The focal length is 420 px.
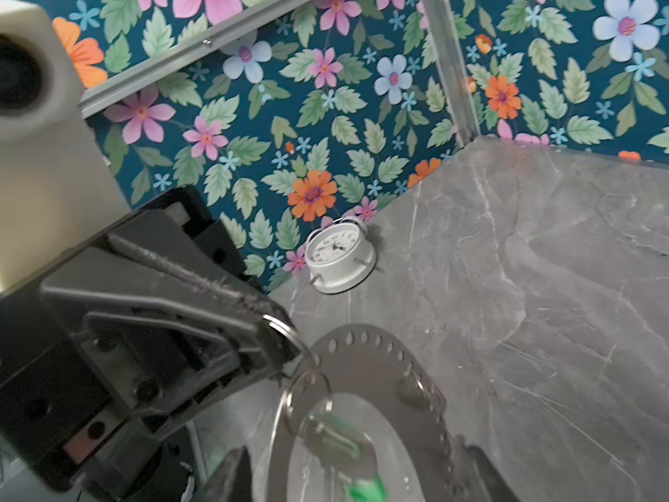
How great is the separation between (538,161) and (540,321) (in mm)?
352

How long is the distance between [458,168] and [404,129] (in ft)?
0.485

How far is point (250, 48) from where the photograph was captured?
0.707m

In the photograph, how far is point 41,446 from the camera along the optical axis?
0.143 m

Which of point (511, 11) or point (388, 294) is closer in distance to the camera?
point (388, 294)

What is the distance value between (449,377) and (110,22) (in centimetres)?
64.9

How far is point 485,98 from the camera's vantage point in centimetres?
85.5

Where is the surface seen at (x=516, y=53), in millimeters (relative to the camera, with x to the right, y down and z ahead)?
(325, -330, 725)

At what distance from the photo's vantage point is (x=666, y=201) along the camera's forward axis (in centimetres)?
53.0

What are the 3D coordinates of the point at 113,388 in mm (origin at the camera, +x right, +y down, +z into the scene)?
(-74, 43, 148)

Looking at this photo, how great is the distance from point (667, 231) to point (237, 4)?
2.243ft

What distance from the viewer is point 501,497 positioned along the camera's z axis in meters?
0.070

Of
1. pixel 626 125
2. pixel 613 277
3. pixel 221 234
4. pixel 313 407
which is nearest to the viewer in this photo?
pixel 313 407

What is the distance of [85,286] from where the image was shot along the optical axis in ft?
0.424

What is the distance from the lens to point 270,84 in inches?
29.14

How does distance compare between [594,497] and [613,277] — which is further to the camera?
[613,277]

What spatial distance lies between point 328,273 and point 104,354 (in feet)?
1.762

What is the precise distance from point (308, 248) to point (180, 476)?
1.156 ft

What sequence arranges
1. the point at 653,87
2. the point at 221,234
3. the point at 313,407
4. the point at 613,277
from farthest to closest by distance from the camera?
the point at 653,87
the point at 613,277
the point at 221,234
the point at 313,407

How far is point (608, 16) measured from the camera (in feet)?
1.851

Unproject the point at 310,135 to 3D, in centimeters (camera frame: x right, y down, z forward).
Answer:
(-4.2, -20.8, 80.2)

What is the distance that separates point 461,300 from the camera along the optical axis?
557 millimetres

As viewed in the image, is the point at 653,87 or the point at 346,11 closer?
the point at 653,87
